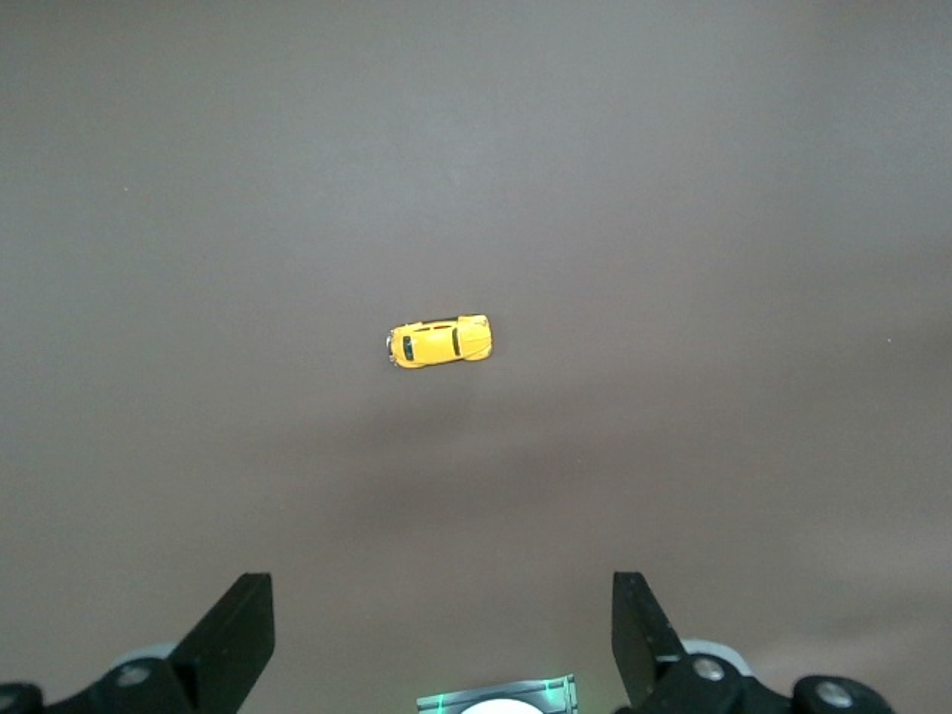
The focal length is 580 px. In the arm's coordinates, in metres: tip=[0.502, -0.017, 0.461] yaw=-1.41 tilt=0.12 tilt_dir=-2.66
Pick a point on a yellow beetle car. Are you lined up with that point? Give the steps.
Yellow beetle car: pixel (438, 341)
Spot straight below the gripper: (453, 336)
Error right in the image ≈ -0.016 m
Error up in the image ≈ -0.005 m
Image right, in the arm's axes = (cos(yaw), sin(yaw)) = (cos(-1.41), sin(-1.41)) = (0.160, -0.987)
Image up, in the arm's axes = (-sin(yaw), cos(yaw)) = (0.987, 0.160)
Move = error right · image right + error up · image up = -0.016 · (0.160, -0.987) + (-0.005) · (0.987, 0.160) = (-0.007, 0.015) m
Target = tip + move = (0.502, -0.017) + (-0.007, 0.015) = (0.495, -0.002) m
Distance to move = √((-0.007)² + 0.015²) = 0.017 m
Lined up (within 0.02 m)? 0.017 < 0.02, so yes
